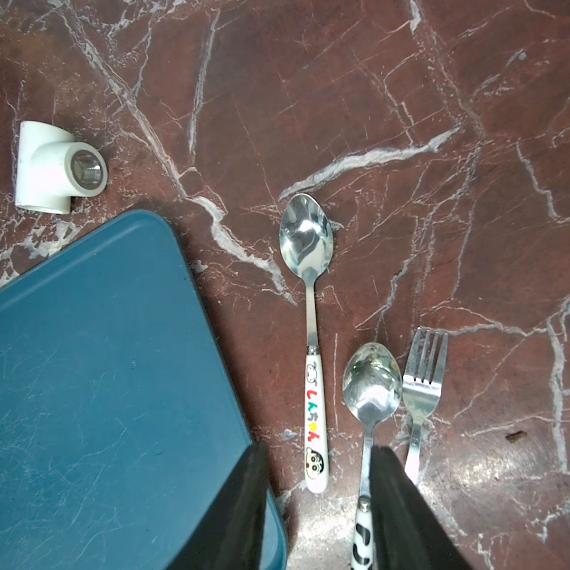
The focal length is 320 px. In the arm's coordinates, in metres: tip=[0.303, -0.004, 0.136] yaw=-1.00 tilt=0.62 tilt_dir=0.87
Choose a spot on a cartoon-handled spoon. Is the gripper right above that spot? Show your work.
Cartoon-handled spoon: pixel (314, 420)
Where the gripper would land: (352, 394)
Error right in the image ≈ -0.026 m
Error up in the image ≈ -0.019 m
Image right, in the arm's axes = (cos(yaw), sin(yaw)) = (cos(-1.00), sin(-1.00)) = (0.540, -0.841)
Image up, in the arm's axes = (-sin(yaw), cos(yaw)) = (0.841, 0.540)
Move = error right × image right + error up × image up = -0.026 × (0.540, -0.841) + (-0.019) × (0.841, 0.540) = (-0.030, 0.012) m
New position = tip + move = (0.303, -0.004) + (-0.030, 0.012) = (0.273, 0.008) m
Distance to move = √((-0.030)² + 0.012²) = 0.032 m
Lined up (within 0.02 m)? 0.032 ≥ 0.02, so no
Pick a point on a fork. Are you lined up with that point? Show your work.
Fork: pixel (422, 384)
Where the gripper would land: (352, 394)
Error right in the image ≈ 0.042 m
Error up in the image ≈ 0.004 m
Image right, in the arm's axes = (cos(yaw), sin(yaw)) = (cos(-1.00), sin(-1.00)) = (0.540, -0.841)
Image up, in the arm's axes = (-sin(yaw), cos(yaw)) = (0.841, 0.540)
Move = error right × image right + error up × image up = 0.042 × (0.540, -0.841) + 0.004 × (0.841, 0.540) = (0.026, -0.033) m
New position = tip + move = (0.303, -0.004) + (0.026, -0.033) = (0.329, -0.037) m
Distance to move = √(0.026² + (-0.033)²) = 0.042 m
Lined up (within 0.02 m)? 0.042 ≥ 0.02, so no
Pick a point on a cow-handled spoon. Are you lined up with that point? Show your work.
Cow-handled spoon: pixel (372, 389)
Where the gripper would land: (352, 394)
Error right in the image ≈ 0.012 m
Error up in the image ≈ 0.003 m
Image right, in the arm's axes = (cos(yaw), sin(yaw)) = (cos(-1.00), sin(-1.00)) = (0.540, -0.841)
Image up, in the arm's axes = (-sin(yaw), cos(yaw)) = (0.841, 0.540)
Move = error right × image right + error up × image up = 0.012 × (0.540, -0.841) + 0.003 × (0.841, 0.540) = (0.009, -0.008) m
New position = tip + move = (0.303, -0.004) + (0.009, -0.008) = (0.312, -0.012) m
Distance to move = √(0.009² + (-0.008)²) = 0.012 m
Lined up (within 0.02 m)? 0.012 < 0.02, so yes
